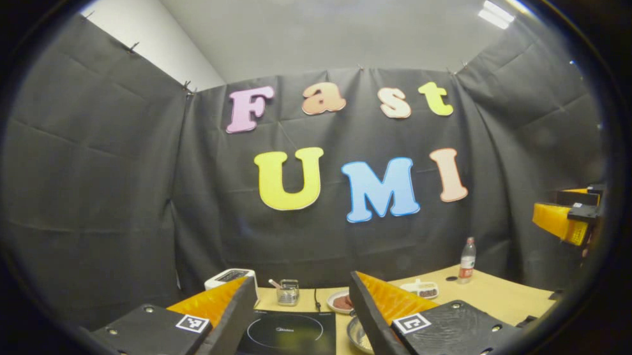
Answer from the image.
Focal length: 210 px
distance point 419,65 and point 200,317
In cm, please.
The 3D distance between point 419,65 and point 200,317 comes to 314.7 cm.
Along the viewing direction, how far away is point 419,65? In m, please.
In camera coordinates, point 419,65 has a depth of 2.146 m.
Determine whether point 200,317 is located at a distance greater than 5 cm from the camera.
Yep
